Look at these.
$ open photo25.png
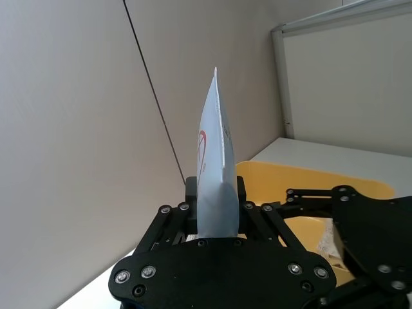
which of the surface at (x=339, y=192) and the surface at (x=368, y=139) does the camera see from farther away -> the surface at (x=368, y=139)
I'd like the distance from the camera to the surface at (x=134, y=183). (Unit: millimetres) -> 560 millimeters
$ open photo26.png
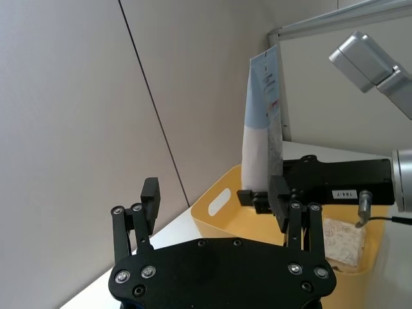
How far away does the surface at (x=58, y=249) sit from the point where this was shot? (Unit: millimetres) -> 462 millimeters
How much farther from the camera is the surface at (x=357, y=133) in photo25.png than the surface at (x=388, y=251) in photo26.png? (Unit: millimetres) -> 287 millimeters
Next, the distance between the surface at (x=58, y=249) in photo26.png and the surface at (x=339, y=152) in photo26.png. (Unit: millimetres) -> 777 millimeters
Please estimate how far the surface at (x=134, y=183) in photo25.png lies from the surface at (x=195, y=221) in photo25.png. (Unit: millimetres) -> 433 millimeters
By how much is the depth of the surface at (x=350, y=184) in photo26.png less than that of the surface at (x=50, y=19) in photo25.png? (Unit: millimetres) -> 147 millimeters
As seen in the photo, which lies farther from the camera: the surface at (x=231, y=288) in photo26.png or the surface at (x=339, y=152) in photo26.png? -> the surface at (x=339, y=152) in photo26.png
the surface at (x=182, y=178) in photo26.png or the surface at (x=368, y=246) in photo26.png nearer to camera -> the surface at (x=368, y=246) in photo26.png
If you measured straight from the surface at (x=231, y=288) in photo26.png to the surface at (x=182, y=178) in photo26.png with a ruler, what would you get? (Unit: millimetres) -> 573 millimeters
